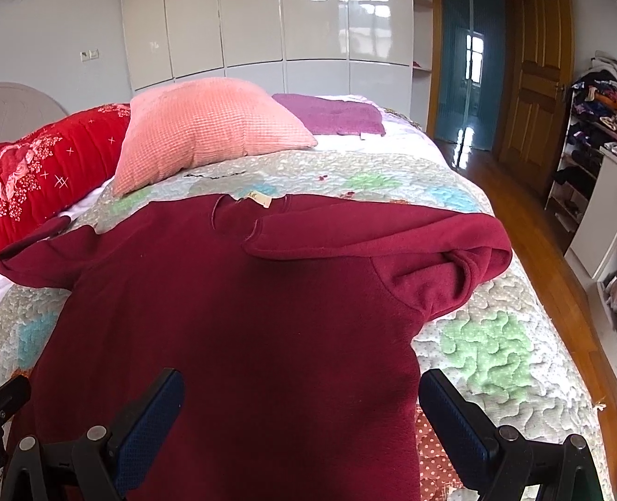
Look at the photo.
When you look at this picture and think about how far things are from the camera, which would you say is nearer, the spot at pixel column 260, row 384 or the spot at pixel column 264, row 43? The spot at pixel column 260, row 384.
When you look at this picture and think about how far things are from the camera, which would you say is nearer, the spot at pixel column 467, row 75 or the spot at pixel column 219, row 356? The spot at pixel column 219, row 356.
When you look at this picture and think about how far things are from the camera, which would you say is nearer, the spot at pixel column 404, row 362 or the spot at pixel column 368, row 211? The spot at pixel column 404, row 362.
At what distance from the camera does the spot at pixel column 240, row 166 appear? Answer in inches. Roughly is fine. 20 inches.
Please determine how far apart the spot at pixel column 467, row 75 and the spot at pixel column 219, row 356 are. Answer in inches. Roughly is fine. 128 inches.
